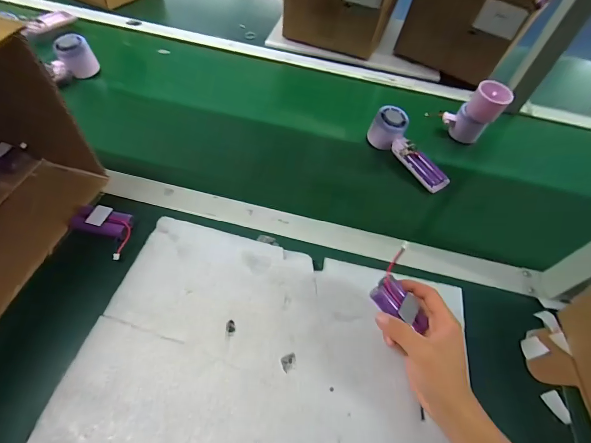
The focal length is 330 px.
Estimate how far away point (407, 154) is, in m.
0.532
